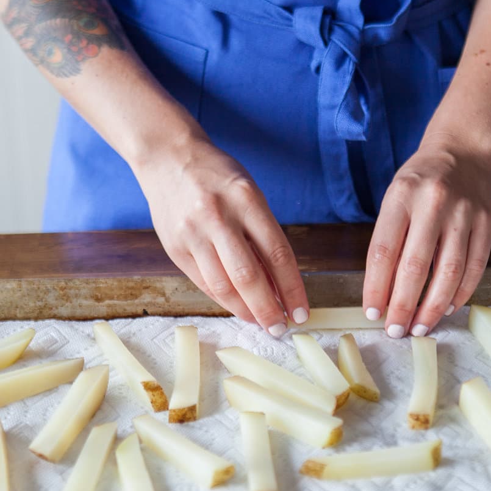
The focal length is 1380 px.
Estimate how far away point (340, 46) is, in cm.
105.0
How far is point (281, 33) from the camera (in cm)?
108.2
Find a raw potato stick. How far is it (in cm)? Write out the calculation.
Pixel: (374, 462)
Endpoints: (300, 471), (440, 455)
Size in pixels = √((440 − 300)² + (471 − 455)²) = 141 px
Actual size ≈ 8.5 cm
Distance = focal length × actual size ÷ size in pixels = 1380 × 8.5 ÷ 141 = 83.2 cm
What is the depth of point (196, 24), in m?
1.08
